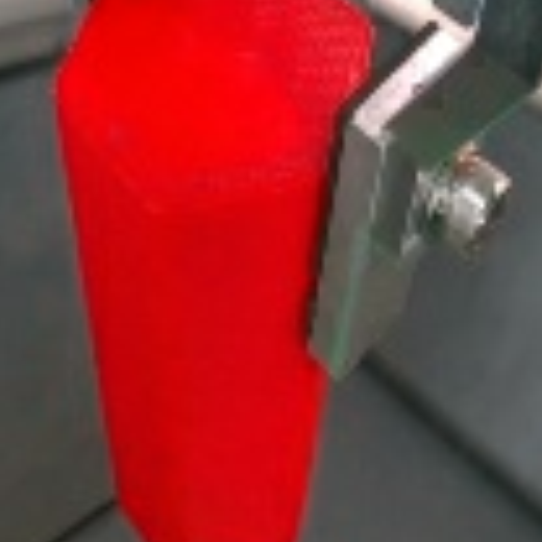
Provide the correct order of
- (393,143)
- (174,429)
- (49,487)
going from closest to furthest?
(393,143), (174,429), (49,487)

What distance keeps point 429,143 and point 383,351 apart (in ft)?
1.829

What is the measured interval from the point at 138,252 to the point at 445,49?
0.158ft

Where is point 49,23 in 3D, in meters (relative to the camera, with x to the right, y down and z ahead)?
(-0.281, -0.234, 1.028)

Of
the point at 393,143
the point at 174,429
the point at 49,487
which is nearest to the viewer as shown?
the point at 393,143

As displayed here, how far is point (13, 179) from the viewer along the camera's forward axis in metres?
0.486

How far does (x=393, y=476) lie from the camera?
590 millimetres

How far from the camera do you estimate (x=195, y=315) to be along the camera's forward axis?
0.127 meters

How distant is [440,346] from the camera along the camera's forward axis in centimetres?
64.6

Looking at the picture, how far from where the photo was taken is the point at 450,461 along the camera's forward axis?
24.26 inches

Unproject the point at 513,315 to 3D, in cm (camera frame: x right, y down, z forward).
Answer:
(18.0, 2.6, 63.7)

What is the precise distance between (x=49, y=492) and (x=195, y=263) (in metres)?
0.388

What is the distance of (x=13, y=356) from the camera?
46.9 centimetres

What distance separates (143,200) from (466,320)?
1.830 ft

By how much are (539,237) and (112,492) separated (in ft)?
1.170

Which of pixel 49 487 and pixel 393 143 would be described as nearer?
pixel 393 143

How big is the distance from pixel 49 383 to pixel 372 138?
16.09 inches

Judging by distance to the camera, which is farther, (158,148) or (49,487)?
(49,487)

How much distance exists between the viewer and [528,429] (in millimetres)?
609

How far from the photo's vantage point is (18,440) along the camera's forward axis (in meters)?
0.464

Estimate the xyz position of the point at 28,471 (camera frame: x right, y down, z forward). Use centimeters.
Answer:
(-14.3, 8.9, 46.6)

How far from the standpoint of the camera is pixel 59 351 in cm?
49.2
